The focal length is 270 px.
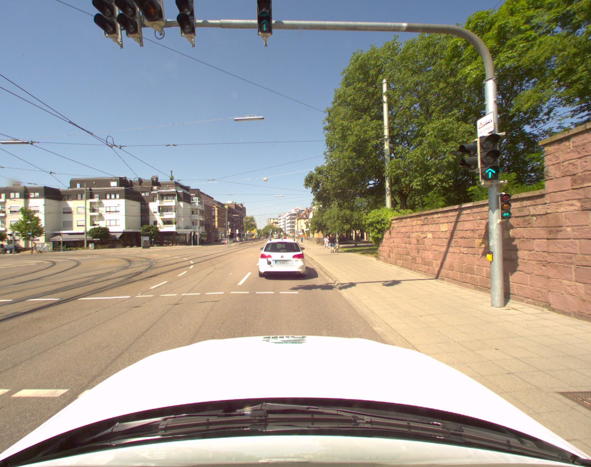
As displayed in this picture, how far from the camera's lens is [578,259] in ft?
14.6

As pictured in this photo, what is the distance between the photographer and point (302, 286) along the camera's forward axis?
26.3 feet

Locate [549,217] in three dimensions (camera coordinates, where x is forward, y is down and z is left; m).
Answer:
(4.90, -0.27, -4.35)

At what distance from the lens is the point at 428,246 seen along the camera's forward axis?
898 cm

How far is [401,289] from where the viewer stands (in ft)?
23.5

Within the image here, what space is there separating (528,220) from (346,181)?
12092mm

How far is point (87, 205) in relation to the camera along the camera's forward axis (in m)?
53.1

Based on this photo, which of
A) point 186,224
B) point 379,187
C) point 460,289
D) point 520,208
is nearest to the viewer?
point 520,208

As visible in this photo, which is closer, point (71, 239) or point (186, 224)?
point (71, 239)

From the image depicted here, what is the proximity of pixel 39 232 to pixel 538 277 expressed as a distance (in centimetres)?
5985

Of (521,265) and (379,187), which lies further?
(379,187)

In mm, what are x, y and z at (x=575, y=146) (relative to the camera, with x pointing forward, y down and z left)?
(4469, -1333, -4343)

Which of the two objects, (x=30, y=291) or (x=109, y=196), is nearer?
(x=30, y=291)

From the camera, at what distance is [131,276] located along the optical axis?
1155 cm

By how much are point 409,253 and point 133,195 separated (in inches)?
2464

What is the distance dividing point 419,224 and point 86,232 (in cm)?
5797

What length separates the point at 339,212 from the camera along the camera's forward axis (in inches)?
1176

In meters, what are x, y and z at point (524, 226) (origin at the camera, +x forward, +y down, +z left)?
(5.42, -0.12, -4.36)

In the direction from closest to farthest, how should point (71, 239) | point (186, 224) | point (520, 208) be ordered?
point (520, 208) < point (71, 239) < point (186, 224)

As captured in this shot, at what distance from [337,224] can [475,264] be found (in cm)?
2489

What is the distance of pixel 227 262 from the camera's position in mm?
16435

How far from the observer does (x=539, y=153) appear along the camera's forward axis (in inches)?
199

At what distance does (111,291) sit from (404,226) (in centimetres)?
1039
